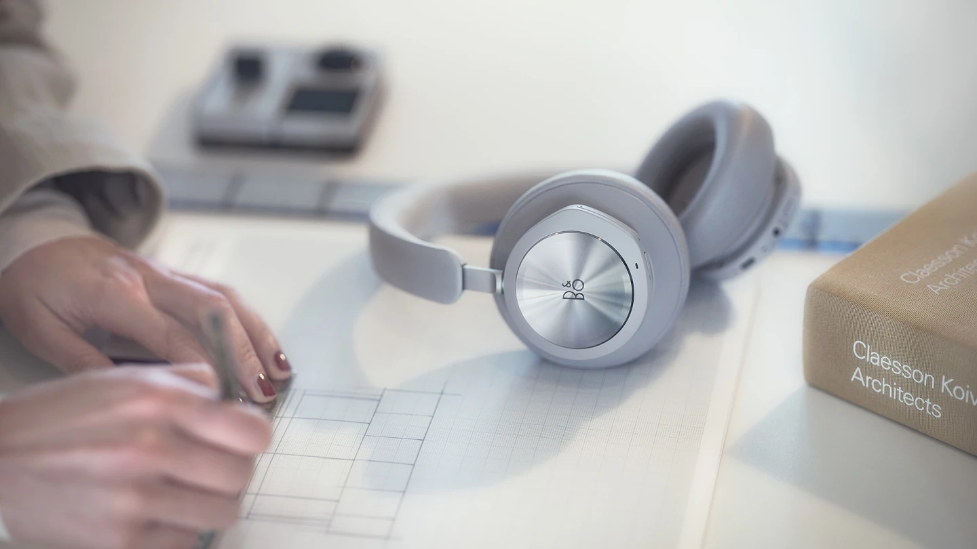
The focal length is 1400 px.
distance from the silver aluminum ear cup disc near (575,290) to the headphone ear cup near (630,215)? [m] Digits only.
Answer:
0.043
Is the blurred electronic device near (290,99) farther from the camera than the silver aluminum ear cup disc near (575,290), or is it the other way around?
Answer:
blurred electronic device
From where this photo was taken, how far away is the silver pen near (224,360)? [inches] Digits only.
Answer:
20.5
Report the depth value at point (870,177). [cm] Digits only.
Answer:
83.2
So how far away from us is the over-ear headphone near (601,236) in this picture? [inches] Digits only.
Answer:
24.9
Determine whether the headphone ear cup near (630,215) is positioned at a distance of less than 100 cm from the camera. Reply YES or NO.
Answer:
YES
